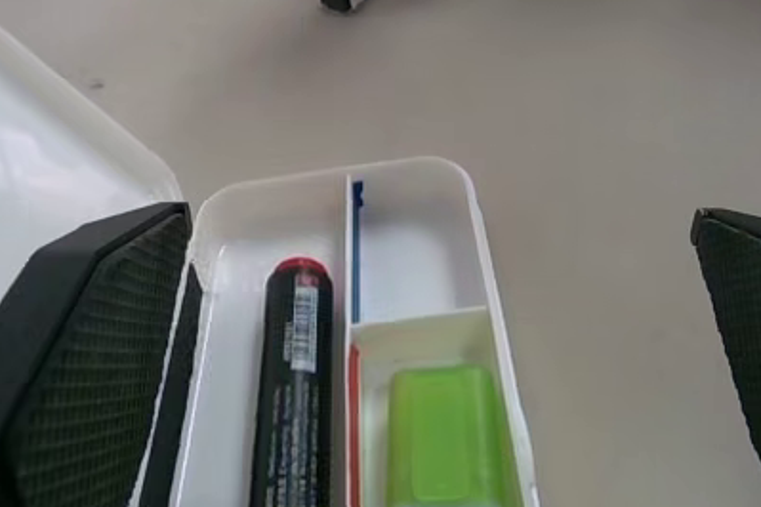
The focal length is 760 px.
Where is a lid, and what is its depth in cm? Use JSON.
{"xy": [443, 460], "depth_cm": 16.9}
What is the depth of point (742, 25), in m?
0.31
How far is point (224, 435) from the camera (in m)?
0.20
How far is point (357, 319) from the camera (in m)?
0.22
